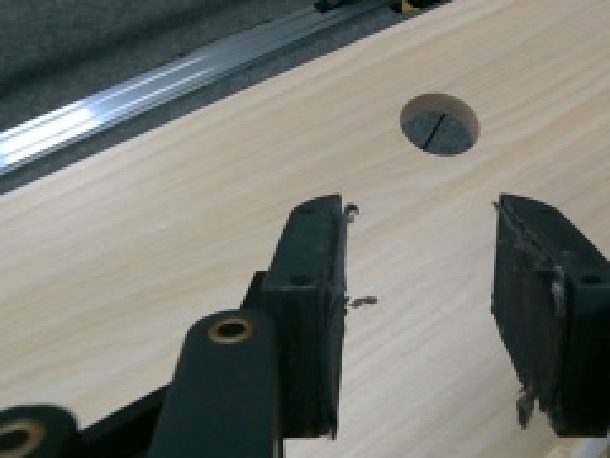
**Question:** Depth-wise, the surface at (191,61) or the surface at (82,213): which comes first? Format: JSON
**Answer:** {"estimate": "surface at (82,213)"}

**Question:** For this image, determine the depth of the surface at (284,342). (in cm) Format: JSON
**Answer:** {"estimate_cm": 8}

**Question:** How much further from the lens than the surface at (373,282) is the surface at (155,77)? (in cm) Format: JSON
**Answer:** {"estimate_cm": 90}

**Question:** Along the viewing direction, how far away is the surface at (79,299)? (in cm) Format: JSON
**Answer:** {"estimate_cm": 28}

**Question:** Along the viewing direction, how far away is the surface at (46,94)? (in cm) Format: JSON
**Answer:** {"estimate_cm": 117}

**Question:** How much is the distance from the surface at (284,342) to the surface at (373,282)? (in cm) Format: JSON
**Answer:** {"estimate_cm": 21}

